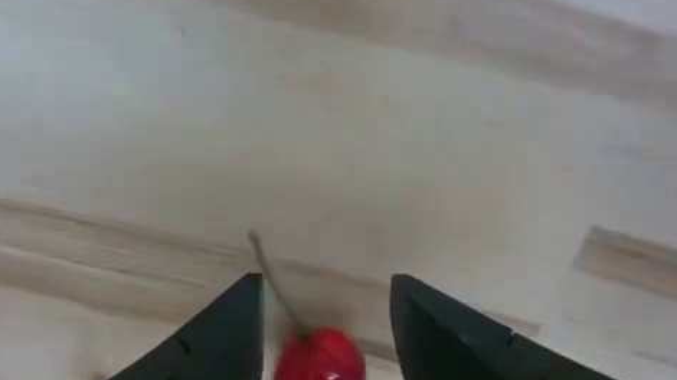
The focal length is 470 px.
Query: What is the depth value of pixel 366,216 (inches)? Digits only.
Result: 4.5
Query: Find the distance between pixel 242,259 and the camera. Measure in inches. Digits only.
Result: 4.6
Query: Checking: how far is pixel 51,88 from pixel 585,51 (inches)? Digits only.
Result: 4.7
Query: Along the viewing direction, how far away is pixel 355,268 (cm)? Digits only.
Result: 11.9
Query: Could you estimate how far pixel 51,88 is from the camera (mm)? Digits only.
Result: 101
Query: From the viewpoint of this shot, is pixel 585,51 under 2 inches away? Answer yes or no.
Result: No.
